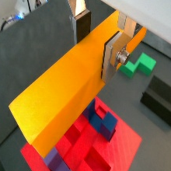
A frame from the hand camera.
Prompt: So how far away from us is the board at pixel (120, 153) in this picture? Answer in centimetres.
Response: 30.7

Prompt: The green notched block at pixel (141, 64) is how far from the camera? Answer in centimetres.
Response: 48.4

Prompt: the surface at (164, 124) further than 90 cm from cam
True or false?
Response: false

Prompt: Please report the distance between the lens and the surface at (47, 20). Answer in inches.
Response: 17.7

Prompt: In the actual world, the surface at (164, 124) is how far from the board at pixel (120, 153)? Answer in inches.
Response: 7.7

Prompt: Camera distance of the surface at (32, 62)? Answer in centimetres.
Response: 42.0

